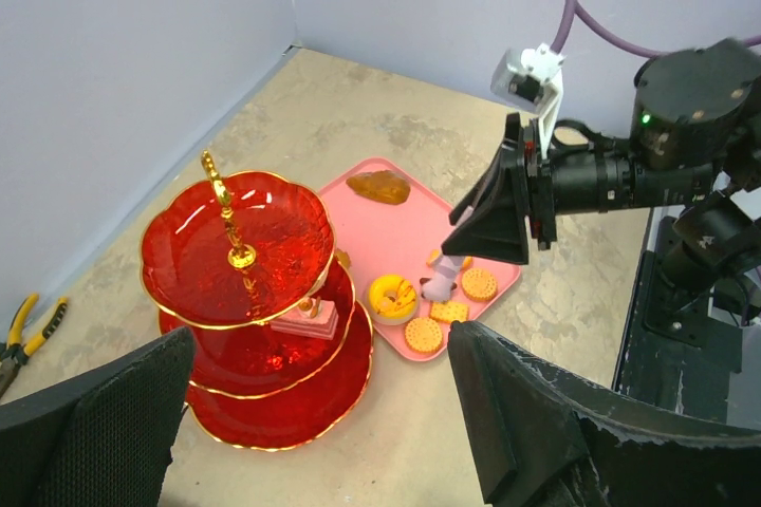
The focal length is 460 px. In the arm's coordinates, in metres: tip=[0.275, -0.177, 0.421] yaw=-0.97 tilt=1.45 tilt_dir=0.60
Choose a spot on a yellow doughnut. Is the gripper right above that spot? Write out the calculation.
Yellow doughnut: pixel (393, 301)
Where the gripper would land: (361, 503)
Error right in the image: about 0.047 m
Error up in the image: about 0.227 m
Image right, in the arm's axes = (cos(yaw), sin(yaw)) = (cos(-0.97), sin(-0.97)) = (0.565, -0.825)
Image up, in the arm's axes = (-sin(yaw), cos(yaw)) = (0.825, 0.565)
Move = error right * image right + error up * image up = 0.047 * (0.565, -0.825) + 0.227 * (0.825, 0.565) = (0.214, 0.089) m
New position = tip + move = (0.275, -0.177) + (0.214, 0.089) = (0.489, -0.088) m
Length of the move = sqrt(0.214^2 + 0.089^2) = 0.232 m
Lined up (within 0.02 m)? 0.232 >= 0.02, so no
